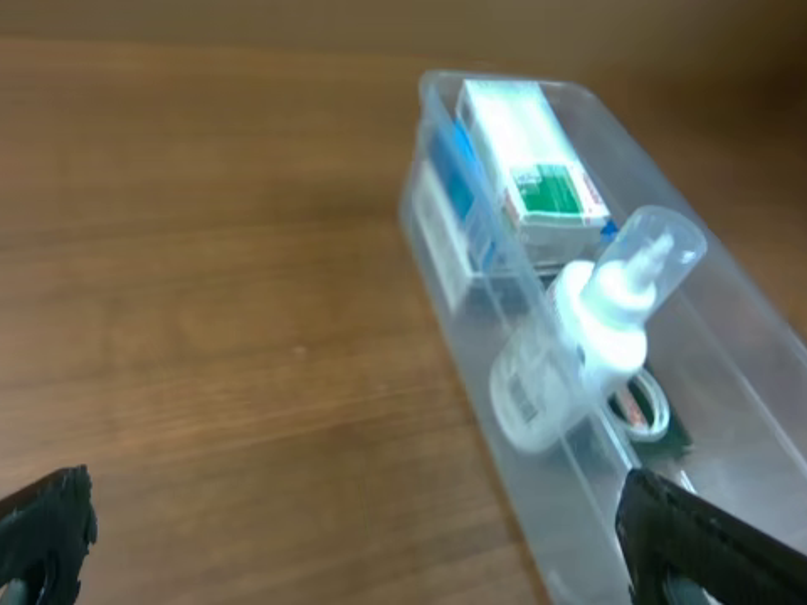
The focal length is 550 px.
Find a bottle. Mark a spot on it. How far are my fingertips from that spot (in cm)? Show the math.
Where the fingertips would meet: pixel (354, 497), depth ≈ 9.5 cm
Bottle: pixel (606, 294), depth ≈ 23.0 cm
Ahead = object depth - fingertip depth = 23.0 - 9.5 = 13.5 cm
Right of the fingertips ≈ 10.5 cm
Down from the fingertips ≈ -3.8 cm
Total distance = √(ahead² + right² + down²) = √(13.5² + 10.5² + (-3.8)²) = 17.5 cm
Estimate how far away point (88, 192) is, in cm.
35.4
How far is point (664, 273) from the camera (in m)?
0.217
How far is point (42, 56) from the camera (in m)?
0.435
